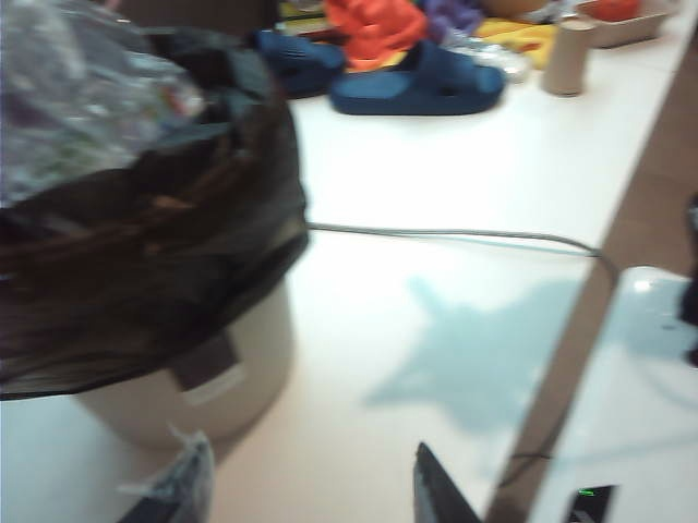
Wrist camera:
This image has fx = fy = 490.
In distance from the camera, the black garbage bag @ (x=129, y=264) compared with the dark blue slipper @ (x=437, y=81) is closer.
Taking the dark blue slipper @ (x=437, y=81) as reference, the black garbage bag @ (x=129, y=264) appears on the left side in the photo.
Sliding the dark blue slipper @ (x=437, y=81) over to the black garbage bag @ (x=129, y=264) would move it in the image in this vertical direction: down.
